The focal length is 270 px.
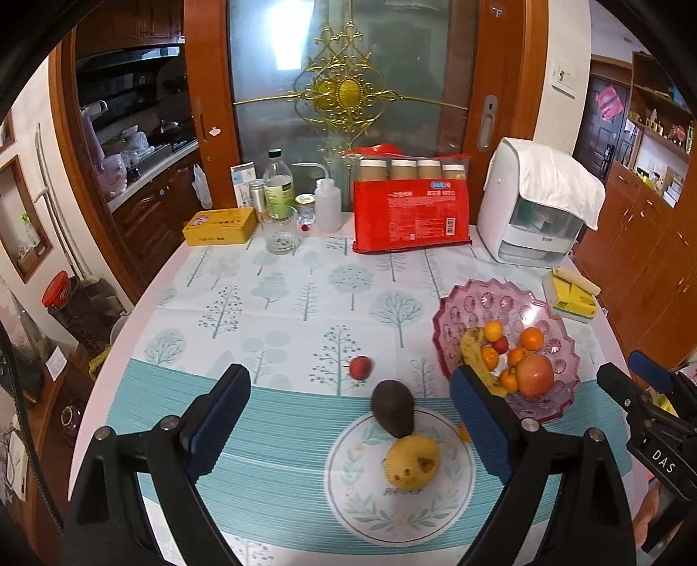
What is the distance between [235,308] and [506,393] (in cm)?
48.9

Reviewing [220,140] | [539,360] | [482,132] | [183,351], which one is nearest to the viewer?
[539,360]

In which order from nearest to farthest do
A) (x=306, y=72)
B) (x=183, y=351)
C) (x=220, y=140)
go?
(x=183, y=351)
(x=306, y=72)
(x=220, y=140)

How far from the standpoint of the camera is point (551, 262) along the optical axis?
567 mm

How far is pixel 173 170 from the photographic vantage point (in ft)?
4.278

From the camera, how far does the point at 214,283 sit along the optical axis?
52.0 centimetres

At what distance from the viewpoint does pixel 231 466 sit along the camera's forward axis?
0.929ft

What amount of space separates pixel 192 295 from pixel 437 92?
744 millimetres

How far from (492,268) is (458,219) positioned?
14.2cm

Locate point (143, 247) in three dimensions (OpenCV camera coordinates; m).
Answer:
(-1.142, -0.268, 1.173)

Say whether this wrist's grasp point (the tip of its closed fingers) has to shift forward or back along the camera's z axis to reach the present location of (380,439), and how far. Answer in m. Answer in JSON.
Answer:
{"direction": "forward", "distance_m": 0.192}

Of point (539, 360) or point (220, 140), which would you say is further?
point (220, 140)

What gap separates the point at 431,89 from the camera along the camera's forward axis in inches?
19.35

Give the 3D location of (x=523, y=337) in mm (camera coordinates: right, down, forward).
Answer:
(303, 72, 383)

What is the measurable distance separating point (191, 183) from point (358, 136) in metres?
1.500

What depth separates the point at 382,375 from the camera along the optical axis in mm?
392

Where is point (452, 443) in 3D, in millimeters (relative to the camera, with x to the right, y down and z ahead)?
(148, 207, 313)

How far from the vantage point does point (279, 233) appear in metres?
0.565

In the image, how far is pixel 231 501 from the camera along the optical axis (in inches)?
9.74

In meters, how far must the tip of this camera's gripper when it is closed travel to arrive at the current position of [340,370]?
0.279

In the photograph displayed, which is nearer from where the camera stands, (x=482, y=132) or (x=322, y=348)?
(x=322, y=348)

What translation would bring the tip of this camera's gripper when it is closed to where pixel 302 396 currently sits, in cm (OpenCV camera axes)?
(-6.5, 11.2, 23.5)

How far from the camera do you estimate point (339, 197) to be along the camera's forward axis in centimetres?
59.8

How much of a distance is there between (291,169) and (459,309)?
50.8 cm

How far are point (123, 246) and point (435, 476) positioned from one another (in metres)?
1.478

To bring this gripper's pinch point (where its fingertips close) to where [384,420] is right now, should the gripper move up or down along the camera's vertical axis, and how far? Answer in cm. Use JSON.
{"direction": "down", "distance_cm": 12.3}

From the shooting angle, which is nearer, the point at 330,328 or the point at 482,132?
the point at 330,328
